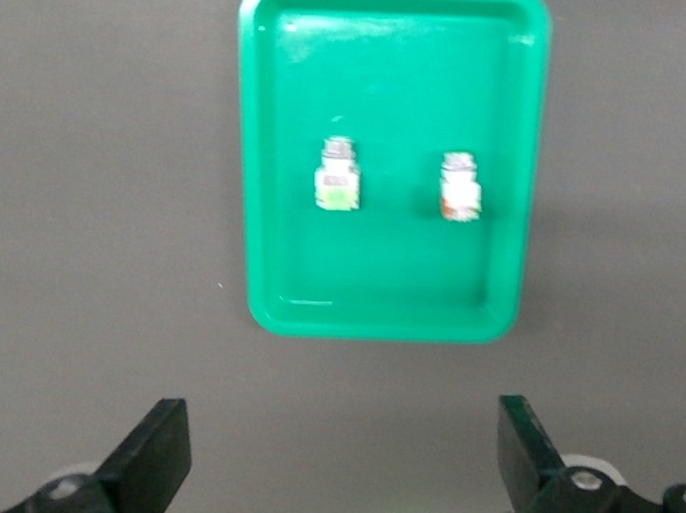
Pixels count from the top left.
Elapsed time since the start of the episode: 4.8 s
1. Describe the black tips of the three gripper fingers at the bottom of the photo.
There are only two gripper fingers visible, and their black tips are angular and blocky, one on the left and one on the right.
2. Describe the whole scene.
A green tray with rounded corners sits on a plain grey surface, seen from above. Two small bottle-like items with silvery tops and whitish bodies lie inside it, one with a light green patch and the other with a reddish-orange patch. Black gripper fingers reach in from the bottom corners.
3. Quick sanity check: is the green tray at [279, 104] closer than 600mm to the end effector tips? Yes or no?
yes
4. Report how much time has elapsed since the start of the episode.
4.8 s have elapsed since the start of the episode.
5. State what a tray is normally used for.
A tray is normally used for holding or carrying items together.
